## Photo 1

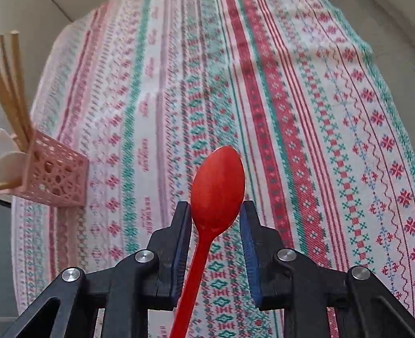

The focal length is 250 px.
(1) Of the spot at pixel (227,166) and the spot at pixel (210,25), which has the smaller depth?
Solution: the spot at pixel (227,166)
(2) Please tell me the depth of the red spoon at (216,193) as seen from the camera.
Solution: 12 cm
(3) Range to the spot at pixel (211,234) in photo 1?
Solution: 12 cm
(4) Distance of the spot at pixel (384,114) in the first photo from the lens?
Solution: 21 cm
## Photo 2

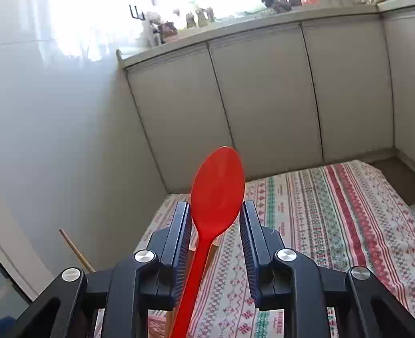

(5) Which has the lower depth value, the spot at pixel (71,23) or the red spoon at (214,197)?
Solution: the red spoon at (214,197)
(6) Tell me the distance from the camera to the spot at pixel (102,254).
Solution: 73 cm
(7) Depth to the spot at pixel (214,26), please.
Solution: 139 cm
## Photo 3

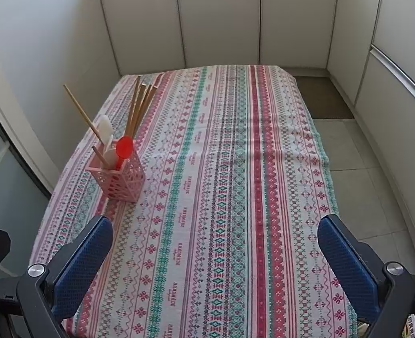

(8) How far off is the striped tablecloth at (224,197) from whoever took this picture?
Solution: 47 cm
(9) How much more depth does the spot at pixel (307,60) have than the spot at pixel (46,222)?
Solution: 75 cm
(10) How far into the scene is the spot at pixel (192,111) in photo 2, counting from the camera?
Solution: 108 cm
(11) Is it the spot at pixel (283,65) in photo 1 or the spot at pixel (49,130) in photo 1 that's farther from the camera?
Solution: the spot at pixel (49,130) in photo 1
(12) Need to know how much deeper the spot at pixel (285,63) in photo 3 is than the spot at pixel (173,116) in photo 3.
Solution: 58 cm
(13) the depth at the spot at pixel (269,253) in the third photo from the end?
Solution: 8 cm
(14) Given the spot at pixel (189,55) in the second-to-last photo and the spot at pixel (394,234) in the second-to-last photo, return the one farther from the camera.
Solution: the spot at pixel (189,55) in the second-to-last photo
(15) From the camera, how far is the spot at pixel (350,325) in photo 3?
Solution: 28 cm
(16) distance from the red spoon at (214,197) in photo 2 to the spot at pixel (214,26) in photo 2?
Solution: 157 cm
